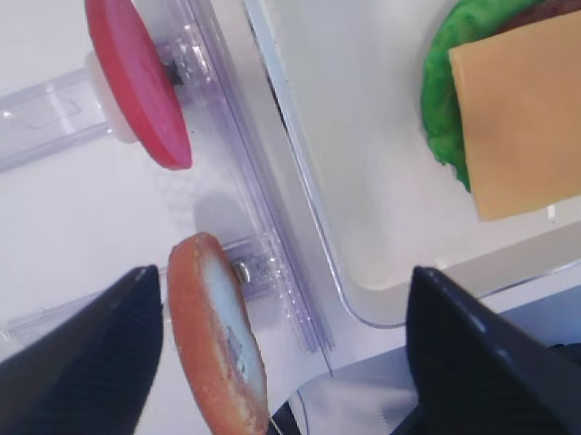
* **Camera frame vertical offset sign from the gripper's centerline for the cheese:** up
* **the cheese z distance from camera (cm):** 21.3
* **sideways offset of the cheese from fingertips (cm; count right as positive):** +10.6
